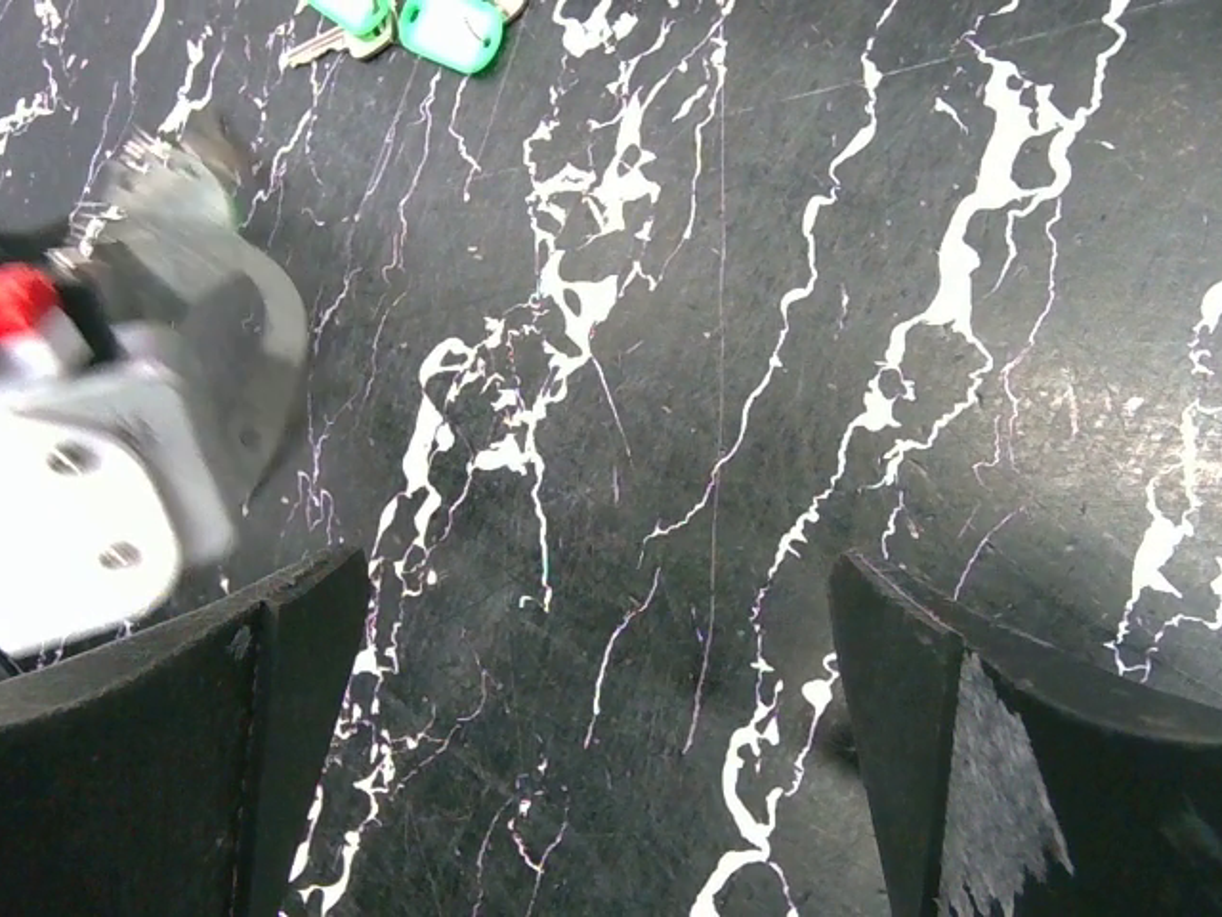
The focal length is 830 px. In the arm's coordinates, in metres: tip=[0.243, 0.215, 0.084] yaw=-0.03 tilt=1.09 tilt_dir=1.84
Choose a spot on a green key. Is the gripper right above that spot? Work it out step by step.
Green key: at (459, 46)
Where the gripper would land: (738, 568)
Offset right in the picture ≈ -0.087 m
Offset up in the picture ≈ 0.166 m
Picture right, in the arm's axes = (cos(yaw), sin(yaw)) = (cos(-0.03), sin(-0.03)) = (1.000, -0.030)
Picture up, in the arm's axes = (-sin(yaw), cos(yaw)) = (0.030, 1.000)
Move = offset right × picture right + offset up × picture up = -0.087 × (1.000, -0.030) + 0.166 × (0.030, 1.000) = (-0.082, 0.169) m
Goal = tip + move = (0.243, 0.215) + (-0.082, 0.169) = (0.161, 0.384) m
Length of the move = √((-0.082)² + 0.169²) = 0.188 m
Lined up (within 0.02 m)? 0.188 ≥ 0.02, so no
